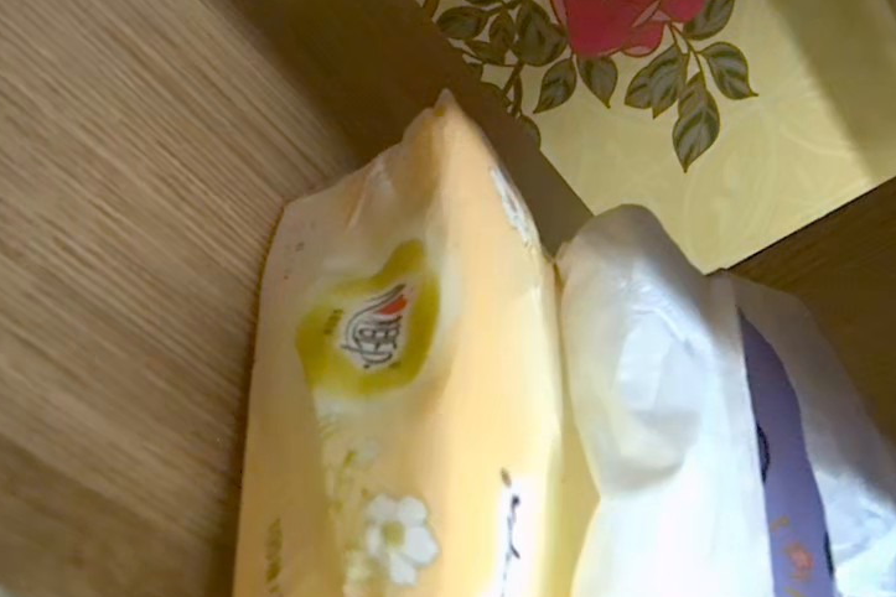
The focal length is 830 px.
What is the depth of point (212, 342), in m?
0.153
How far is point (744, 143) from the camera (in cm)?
56.6
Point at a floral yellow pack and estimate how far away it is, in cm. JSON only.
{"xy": [393, 575], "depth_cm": 9.6}
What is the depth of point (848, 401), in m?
0.231
